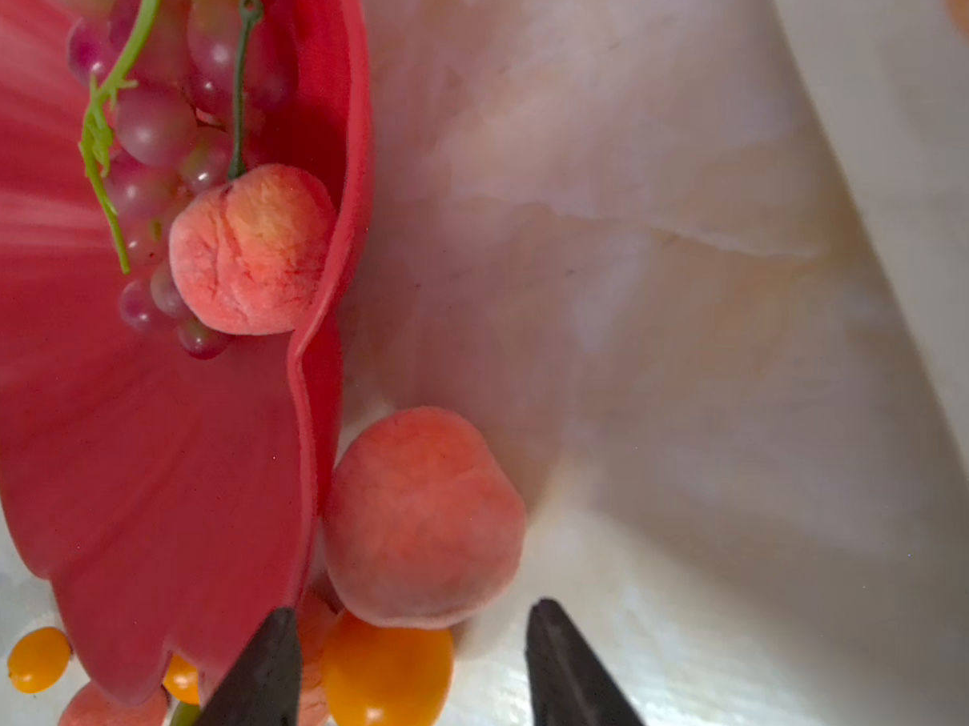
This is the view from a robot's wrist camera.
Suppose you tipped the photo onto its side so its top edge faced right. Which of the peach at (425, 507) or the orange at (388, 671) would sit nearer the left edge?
the orange

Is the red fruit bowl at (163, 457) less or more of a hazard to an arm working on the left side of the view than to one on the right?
more

